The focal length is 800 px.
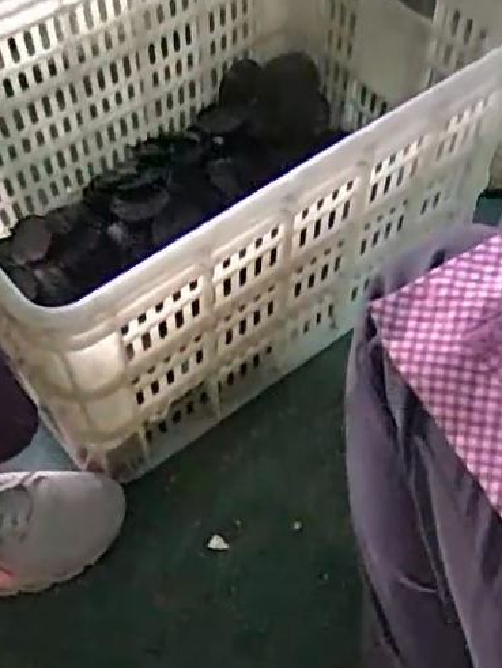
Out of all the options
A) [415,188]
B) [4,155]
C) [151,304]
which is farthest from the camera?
[4,155]

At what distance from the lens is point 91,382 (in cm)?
64.2

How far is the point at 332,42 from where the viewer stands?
1023 mm

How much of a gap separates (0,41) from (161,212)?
25.1 cm

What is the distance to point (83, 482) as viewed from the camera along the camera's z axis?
0.739 metres

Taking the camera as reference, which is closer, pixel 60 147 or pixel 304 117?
pixel 60 147

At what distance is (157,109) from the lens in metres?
1.020

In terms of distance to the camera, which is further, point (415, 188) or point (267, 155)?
point (267, 155)

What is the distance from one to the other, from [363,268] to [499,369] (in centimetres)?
42.3

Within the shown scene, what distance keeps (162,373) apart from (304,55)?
577 mm

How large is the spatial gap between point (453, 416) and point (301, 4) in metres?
0.791

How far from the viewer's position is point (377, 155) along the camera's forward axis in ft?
2.222

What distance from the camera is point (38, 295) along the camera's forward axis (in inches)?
36.17

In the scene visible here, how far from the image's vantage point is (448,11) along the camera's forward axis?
83.5cm

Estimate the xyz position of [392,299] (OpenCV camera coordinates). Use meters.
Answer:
(0.078, -0.019, 0.447)

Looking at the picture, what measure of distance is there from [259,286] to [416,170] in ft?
0.648

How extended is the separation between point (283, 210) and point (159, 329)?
139 mm

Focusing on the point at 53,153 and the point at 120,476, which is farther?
the point at 53,153

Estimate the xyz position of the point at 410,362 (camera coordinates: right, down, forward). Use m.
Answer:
(0.085, 0.016, 0.431)

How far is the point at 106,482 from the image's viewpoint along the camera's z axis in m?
0.747

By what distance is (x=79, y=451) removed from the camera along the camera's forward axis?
2.597 feet

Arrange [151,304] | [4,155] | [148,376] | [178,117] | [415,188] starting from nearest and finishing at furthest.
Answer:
[151,304] < [148,376] < [415,188] < [4,155] < [178,117]

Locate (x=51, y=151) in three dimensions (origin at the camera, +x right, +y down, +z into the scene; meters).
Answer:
(-0.234, -0.212, 0.947)
